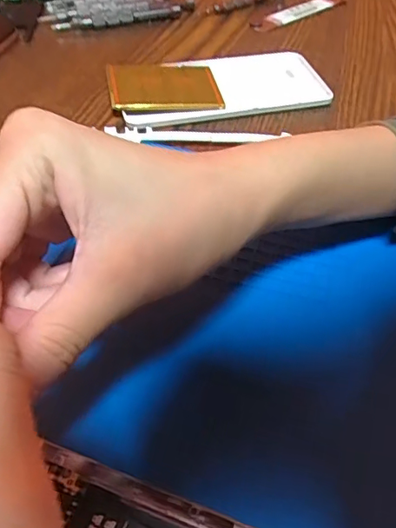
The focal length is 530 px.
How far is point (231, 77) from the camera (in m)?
0.36
